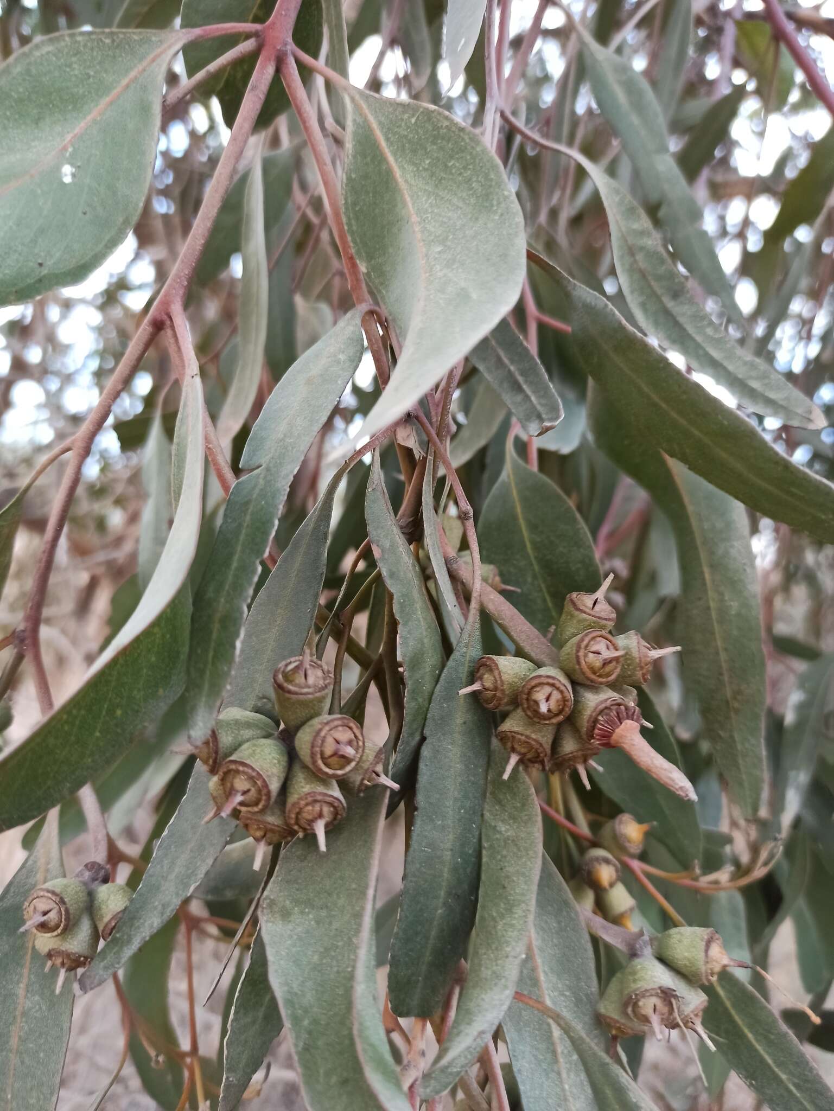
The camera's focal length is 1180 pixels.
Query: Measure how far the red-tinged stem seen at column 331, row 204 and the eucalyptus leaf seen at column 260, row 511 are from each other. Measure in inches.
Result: As the crow flies, the red-tinged stem seen at column 331, row 204 to the eucalyptus leaf seen at column 260, row 511 is 4.0 inches.
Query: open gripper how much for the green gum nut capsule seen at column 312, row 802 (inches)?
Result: The estimated width of the green gum nut capsule seen at column 312, row 802 is 0.4 inches.
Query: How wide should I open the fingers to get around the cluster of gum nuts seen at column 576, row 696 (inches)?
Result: Edge to edge, the cluster of gum nuts seen at column 576, row 696 spans 1.6 inches.
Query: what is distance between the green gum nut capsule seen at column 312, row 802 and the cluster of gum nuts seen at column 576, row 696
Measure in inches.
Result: The direct distance between the green gum nut capsule seen at column 312, row 802 and the cluster of gum nuts seen at column 576, row 696 works out to 2.2 inches.
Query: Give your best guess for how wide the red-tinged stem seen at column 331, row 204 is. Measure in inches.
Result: Side to side, the width of the red-tinged stem seen at column 331, row 204 is about 0.1 inches.
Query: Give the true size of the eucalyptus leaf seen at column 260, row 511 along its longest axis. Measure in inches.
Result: The physical length of the eucalyptus leaf seen at column 260, row 511 comes to roughly 3.4 inches.
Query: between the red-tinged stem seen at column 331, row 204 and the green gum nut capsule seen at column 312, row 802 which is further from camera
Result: Given the red-tinged stem seen at column 331, row 204 and the green gum nut capsule seen at column 312, row 802, the farther one from the lens is the red-tinged stem.
